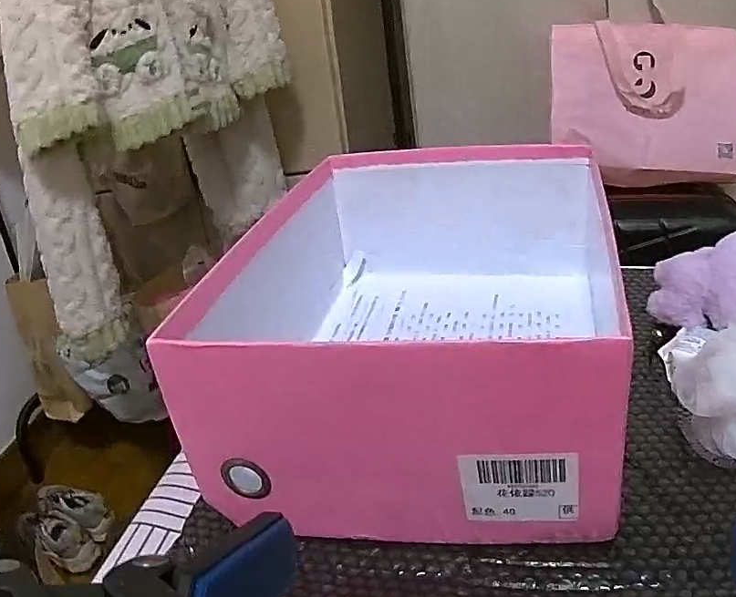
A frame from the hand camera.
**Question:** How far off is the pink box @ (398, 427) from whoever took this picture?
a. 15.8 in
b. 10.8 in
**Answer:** b

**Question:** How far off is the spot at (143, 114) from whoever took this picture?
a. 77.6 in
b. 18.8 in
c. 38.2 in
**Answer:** c

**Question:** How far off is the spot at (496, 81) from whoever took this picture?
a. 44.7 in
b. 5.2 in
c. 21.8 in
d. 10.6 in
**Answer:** a

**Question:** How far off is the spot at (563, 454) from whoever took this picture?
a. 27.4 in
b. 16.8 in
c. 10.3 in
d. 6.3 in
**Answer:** c

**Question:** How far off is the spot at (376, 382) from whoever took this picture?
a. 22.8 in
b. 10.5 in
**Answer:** b

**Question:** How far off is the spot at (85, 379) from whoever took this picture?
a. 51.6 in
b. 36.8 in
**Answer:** a

